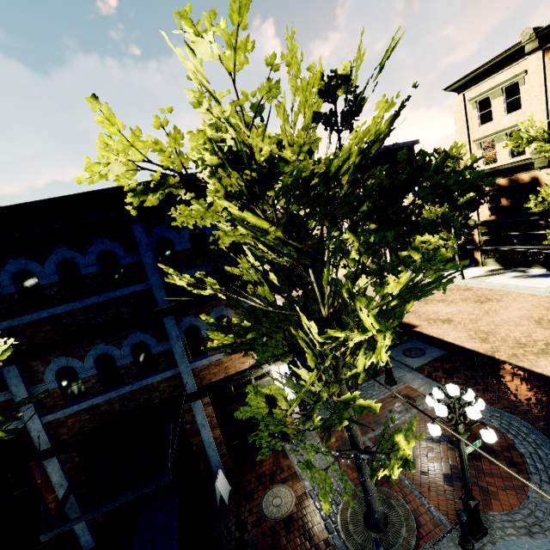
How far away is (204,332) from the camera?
8633 mm

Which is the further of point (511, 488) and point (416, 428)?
point (416, 428)

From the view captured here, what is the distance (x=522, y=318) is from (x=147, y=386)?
715 inches

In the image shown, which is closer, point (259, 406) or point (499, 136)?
point (259, 406)

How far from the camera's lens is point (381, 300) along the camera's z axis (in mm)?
5844

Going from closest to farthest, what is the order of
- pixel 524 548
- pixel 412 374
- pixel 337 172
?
pixel 337 172
pixel 524 548
pixel 412 374

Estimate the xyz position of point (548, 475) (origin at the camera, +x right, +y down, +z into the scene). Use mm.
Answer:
(7002, 5133, 7035)

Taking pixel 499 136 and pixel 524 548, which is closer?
pixel 524 548

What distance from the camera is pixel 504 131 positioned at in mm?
19531

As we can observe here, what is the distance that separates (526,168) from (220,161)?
81.1ft

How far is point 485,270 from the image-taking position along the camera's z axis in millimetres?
22875

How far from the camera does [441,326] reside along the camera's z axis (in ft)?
51.9

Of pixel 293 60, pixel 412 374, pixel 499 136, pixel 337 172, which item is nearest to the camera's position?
pixel 337 172

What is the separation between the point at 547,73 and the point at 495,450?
2217cm

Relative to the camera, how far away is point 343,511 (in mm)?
7301

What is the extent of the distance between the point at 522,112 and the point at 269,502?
26425mm

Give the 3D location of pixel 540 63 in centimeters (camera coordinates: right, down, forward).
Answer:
(1631, -1299, 1686)

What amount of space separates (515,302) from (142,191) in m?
20.8

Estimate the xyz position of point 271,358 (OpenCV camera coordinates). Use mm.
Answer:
(-68, 1884, 6184)

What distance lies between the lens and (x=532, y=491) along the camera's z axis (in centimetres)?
677

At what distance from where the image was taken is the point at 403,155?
3730mm

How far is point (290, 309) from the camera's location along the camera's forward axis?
6.58 m

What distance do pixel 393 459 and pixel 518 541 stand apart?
4.34 metres
